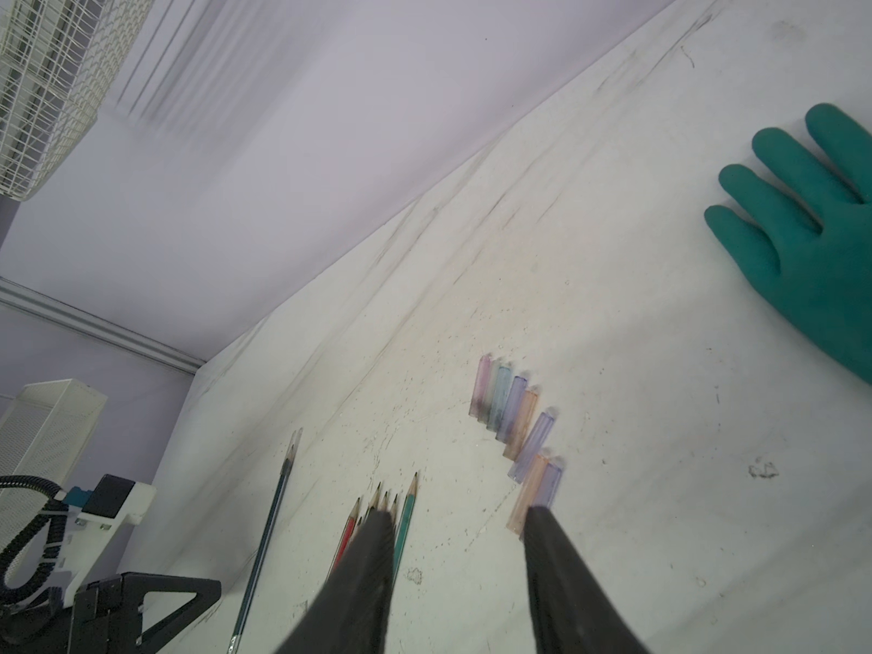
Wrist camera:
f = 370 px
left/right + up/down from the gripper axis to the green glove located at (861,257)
192 millimetres right, 35 millimetres up.
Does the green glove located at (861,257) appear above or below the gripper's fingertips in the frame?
Above.
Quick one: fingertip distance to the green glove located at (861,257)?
222 millimetres.
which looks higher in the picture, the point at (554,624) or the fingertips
The fingertips.
